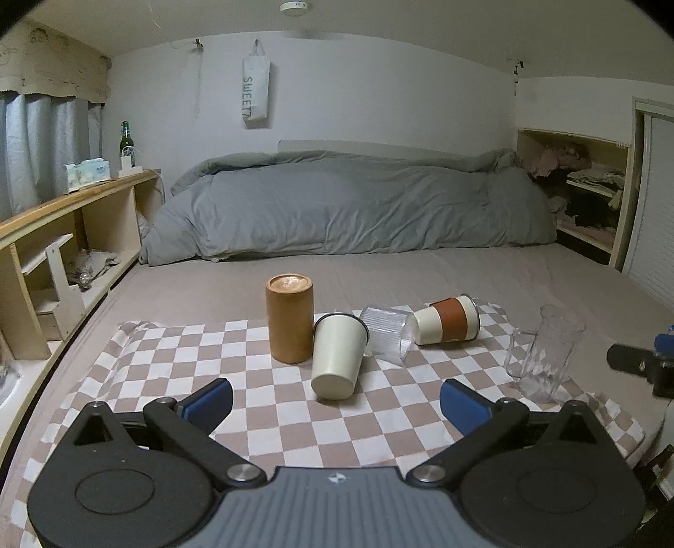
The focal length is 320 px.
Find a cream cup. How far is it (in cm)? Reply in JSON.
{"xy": [337, 356], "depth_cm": 39.7}
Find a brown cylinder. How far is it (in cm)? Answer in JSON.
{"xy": [290, 318], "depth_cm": 43.4}
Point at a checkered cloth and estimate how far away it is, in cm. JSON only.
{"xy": [261, 405], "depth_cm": 38.7}
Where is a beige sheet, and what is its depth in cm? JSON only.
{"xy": [485, 278], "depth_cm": 96.4}
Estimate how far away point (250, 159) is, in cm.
118.6
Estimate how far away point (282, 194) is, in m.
1.095
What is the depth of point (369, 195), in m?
1.184
